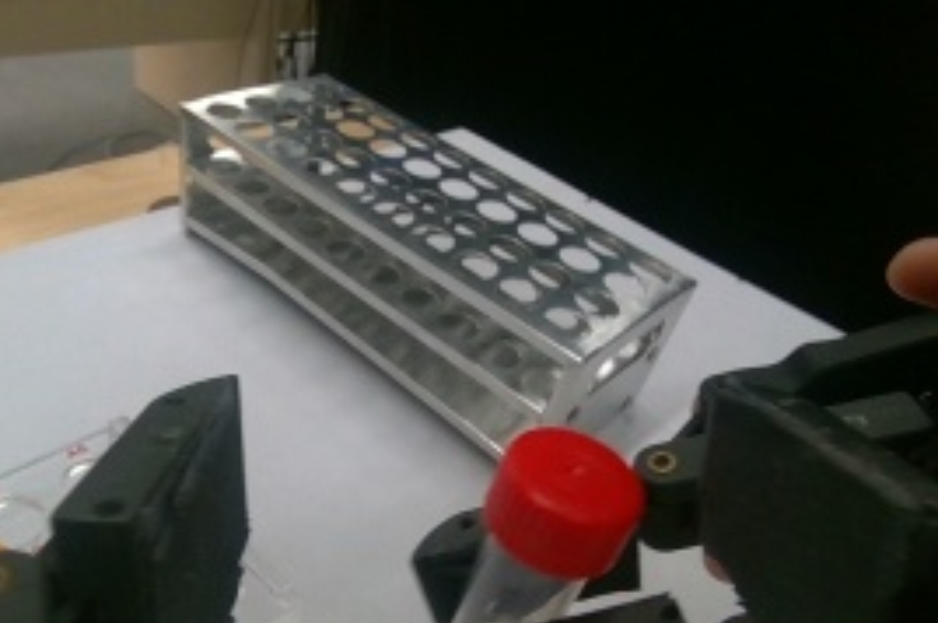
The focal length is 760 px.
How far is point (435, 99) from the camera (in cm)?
135.5
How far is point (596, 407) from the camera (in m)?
0.332
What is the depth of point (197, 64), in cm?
202.4
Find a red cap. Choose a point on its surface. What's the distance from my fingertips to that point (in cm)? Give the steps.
Where the fingertips would meet: pixel (459, 470), depth: about 11.4 cm
Red cap: pixel (561, 509), depth: about 10.3 cm
Ahead = object depth - fingertip depth = 10.3 - 11.4 = -1.1 cm
Right of the fingertips: about 1.3 cm
Down from the fingertips: about 0.5 cm
Straight-line distance = sqrt(ahead^2 + right^2 + down^2) = sqrt((-1.1)^2 + 1.3^2 + 0.5^2) = 1.8 cm
